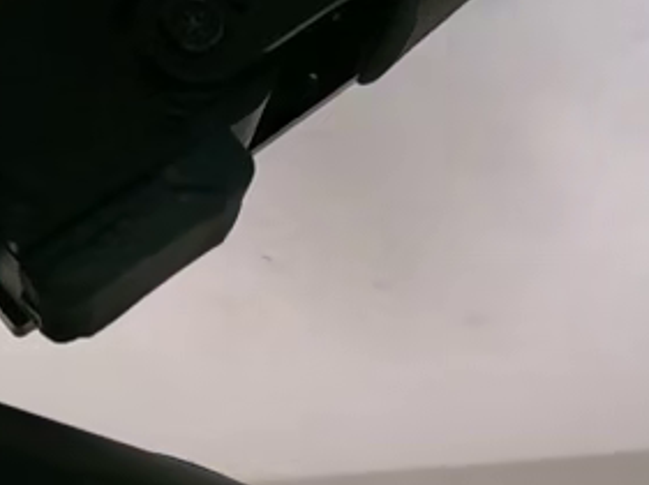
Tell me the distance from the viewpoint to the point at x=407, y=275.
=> Around 47.9 centimeters.
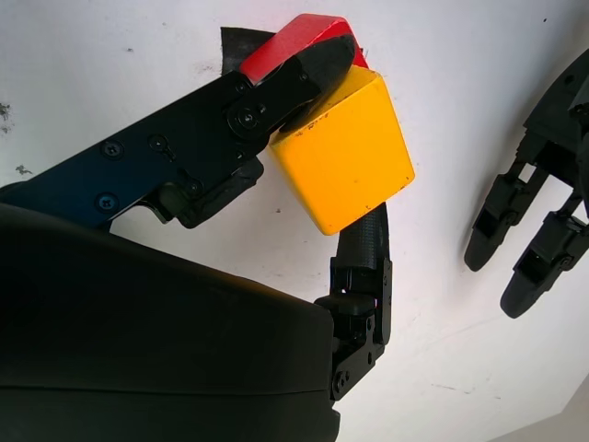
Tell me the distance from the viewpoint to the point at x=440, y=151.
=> Around 28.1 centimeters.
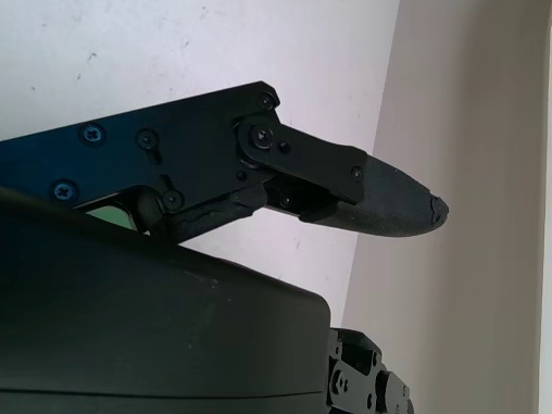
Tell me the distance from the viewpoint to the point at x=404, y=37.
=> Around 77.4 centimeters.
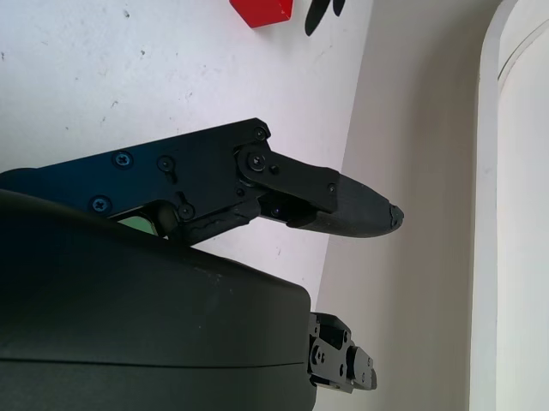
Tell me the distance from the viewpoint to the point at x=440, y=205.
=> Around 69.2 centimeters.
